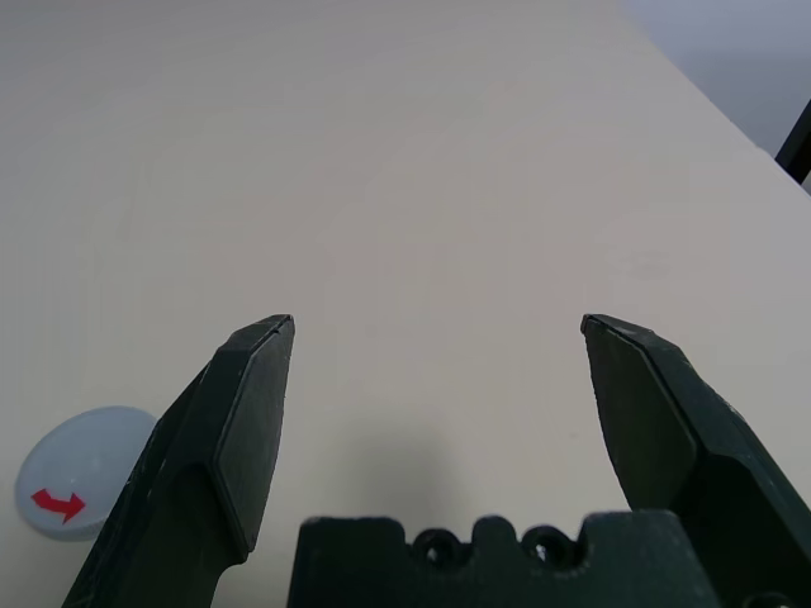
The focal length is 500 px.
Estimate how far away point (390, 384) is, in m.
0.215
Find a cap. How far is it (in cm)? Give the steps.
Pixel: (80, 470)
Endpoints: (44, 533), (107, 407)
Span in pixels = √((107 − 44)² + (533 − 407)²) = 141 px
Real span ≈ 4.9 cm
Depth = focal length × real span ÷ span in pixels = 500 × 4.9 ÷ 141 = 17.4 cm
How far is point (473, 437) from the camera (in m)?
0.198
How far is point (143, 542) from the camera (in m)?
0.066
